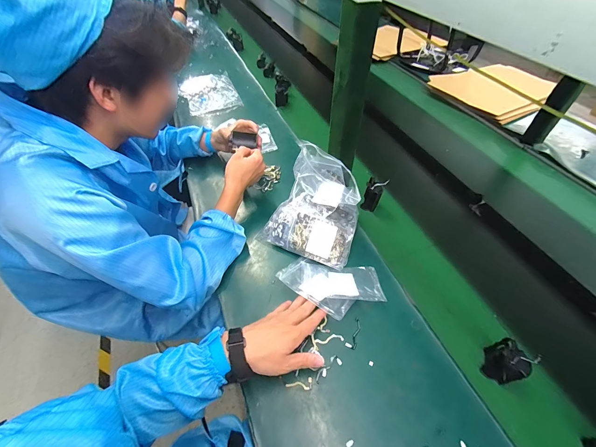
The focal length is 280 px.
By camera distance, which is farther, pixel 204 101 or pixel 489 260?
pixel 204 101

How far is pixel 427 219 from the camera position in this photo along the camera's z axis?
79.2 cm

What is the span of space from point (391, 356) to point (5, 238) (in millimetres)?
637

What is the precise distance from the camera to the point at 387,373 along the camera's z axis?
1.515 ft

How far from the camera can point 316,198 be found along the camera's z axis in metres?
0.58

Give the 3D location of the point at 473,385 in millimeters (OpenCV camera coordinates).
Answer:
(284, 263, 454)

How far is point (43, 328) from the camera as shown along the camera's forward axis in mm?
1236

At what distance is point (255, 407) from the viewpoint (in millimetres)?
431

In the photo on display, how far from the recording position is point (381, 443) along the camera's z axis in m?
0.41

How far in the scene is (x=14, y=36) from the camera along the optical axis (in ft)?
1.13

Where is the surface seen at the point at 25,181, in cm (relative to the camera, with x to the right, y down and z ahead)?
(-37.4, -5.8, 38.3)

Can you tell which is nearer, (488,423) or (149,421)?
(149,421)

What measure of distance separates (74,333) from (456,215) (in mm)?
1554

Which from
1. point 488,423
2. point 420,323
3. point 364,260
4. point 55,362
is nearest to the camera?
point 488,423

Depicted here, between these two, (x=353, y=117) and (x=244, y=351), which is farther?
(x=353, y=117)

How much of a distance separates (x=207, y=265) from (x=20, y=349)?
132.5 cm

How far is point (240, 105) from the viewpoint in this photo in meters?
1.02

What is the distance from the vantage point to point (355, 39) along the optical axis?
406 millimetres

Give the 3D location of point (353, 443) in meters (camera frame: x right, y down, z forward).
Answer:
(0.079, 0.317, 0.402)

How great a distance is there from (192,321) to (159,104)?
20.83 inches

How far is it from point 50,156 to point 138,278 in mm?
219

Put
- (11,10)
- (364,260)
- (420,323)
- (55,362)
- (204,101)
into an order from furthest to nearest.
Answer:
(55,362)
(204,101)
(364,260)
(420,323)
(11,10)

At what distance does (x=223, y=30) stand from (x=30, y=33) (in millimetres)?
1404
